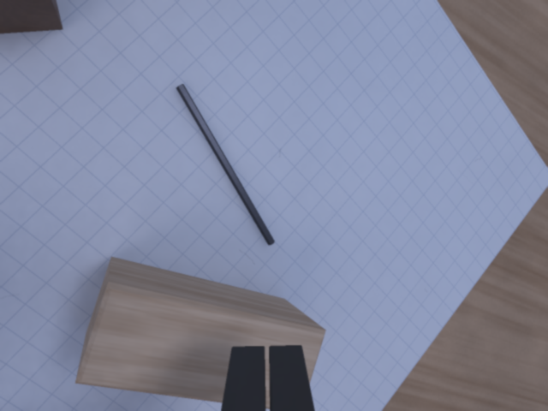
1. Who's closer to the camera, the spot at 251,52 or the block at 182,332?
The block at 182,332.
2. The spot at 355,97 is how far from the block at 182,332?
Approximately 134mm.
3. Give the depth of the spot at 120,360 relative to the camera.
Approximately 127mm.
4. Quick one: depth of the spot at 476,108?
Approximately 225mm.
